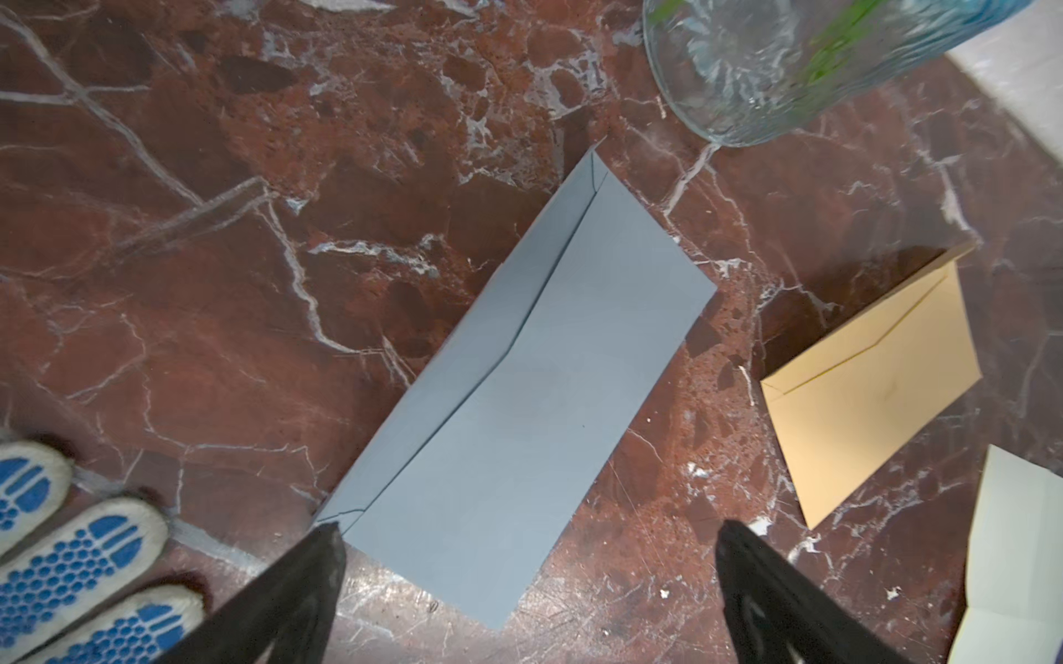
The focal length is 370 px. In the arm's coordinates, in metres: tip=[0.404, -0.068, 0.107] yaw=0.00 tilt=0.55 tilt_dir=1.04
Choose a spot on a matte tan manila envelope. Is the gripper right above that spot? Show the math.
Matte tan manila envelope: at (861, 390)
Going straight down, the gripper lands at: (473, 437)
Gap right in the picture ≈ 0.288 m
Gap up in the picture ≈ 0.006 m
Picture right, in the arm's axes = (cos(yaw), sin(yaw)) = (cos(0.00), sin(0.00)) = (1.000, 0.000)
Picture up, in the arm's axes = (-sin(yaw), cos(yaw)) = (0.000, 1.000)
Move = gap right · picture right + gap up · picture up = 0.288 · (1.000, 0.000) + 0.006 · (0.000, 1.000) = (0.288, 0.006) m
Target = tip + move = (0.404, -0.068) + (0.288, 0.006) = (0.692, -0.062) m
Length of the move = √(0.288² + 0.006²) = 0.288 m
Lined up (within 0.02 m)? 0.288 ≥ 0.02, so no
